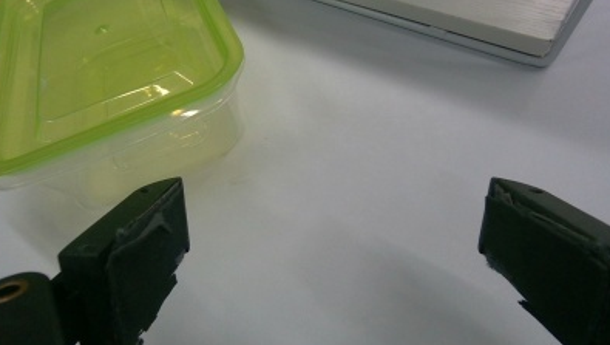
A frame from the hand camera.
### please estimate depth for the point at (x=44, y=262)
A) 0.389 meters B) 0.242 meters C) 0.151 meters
C) 0.151 meters

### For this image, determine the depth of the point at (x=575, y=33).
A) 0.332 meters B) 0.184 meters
B) 0.184 meters

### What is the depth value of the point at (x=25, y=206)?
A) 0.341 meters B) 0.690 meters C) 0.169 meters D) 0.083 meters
C) 0.169 meters

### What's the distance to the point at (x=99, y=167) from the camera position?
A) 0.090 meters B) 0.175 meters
B) 0.175 meters

